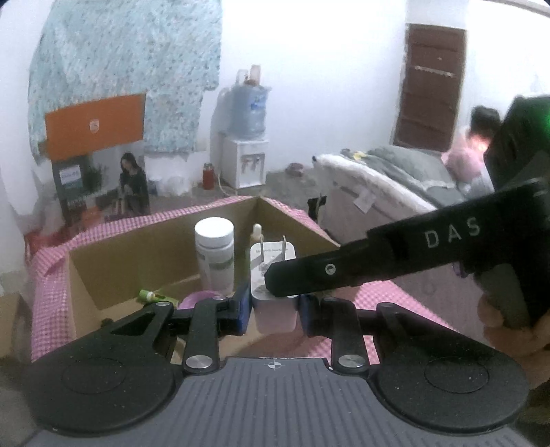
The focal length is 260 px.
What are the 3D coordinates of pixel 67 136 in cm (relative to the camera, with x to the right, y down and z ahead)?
(-80.4, -35.1, 69.8)

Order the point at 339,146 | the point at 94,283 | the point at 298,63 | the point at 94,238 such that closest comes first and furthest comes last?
the point at 94,283, the point at 94,238, the point at 298,63, the point at 339,146

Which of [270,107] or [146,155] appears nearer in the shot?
[146,155]

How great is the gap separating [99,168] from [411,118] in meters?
2.98

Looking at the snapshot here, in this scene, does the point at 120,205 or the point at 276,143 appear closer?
the point at 120,205

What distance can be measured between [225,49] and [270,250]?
182.6cm

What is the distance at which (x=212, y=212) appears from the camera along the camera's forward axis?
0.36 meters

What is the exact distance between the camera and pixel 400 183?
0.71 meters

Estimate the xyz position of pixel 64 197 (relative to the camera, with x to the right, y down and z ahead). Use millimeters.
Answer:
(-876, -128, 793)

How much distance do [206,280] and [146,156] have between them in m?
1.51

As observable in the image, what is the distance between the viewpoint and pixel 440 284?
22.11 inches

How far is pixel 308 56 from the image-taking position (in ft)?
5.79

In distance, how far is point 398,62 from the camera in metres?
2.27

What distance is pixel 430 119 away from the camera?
2.30 m

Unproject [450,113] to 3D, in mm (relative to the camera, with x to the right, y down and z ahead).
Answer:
(1821, -1208, 2074)

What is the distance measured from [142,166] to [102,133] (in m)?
0.25

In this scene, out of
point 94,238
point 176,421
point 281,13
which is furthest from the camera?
point 281,13

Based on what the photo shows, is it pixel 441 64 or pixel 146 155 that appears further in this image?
pixel 441 64

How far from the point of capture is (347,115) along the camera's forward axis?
2.25m

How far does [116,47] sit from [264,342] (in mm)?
1751

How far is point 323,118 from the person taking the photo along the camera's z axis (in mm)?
2126

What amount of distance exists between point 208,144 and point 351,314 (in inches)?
72.58

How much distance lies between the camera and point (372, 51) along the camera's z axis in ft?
6.65
